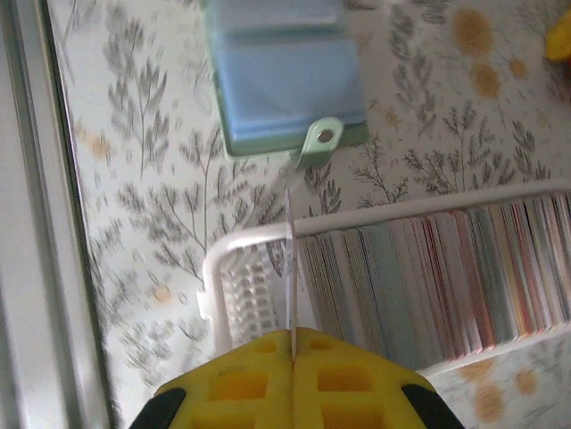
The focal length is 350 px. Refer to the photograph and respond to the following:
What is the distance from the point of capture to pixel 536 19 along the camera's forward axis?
1.002ft

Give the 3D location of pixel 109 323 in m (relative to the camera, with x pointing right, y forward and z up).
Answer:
(-0.108, 0.208, -0.065)

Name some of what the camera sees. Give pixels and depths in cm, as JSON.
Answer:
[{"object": "credit cards", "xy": [428, 277], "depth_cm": 19.8}, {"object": "white slotted tray", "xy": [234, 304], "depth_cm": 22.5}]

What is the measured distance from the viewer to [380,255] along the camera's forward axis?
0.628 feet

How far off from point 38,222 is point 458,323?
0.25 metres

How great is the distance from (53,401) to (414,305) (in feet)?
0.70

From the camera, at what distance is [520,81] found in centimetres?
29.7

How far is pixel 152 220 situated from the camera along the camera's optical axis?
0.22 meters

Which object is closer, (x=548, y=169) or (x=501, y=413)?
(x=501, y=413)

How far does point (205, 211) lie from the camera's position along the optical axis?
0.23 metres

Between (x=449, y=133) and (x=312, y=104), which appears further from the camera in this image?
(x=449, y=133)

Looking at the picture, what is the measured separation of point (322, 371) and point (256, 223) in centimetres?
16.7

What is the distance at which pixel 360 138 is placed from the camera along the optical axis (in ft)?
0.82

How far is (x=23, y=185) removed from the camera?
0.20 meters

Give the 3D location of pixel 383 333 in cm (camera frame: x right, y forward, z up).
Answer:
(5.2, 18.9, -6.5)

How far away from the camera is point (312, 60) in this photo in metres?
0.24

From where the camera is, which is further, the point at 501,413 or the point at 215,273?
the point at 501,413

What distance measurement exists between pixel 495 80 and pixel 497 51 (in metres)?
0.03
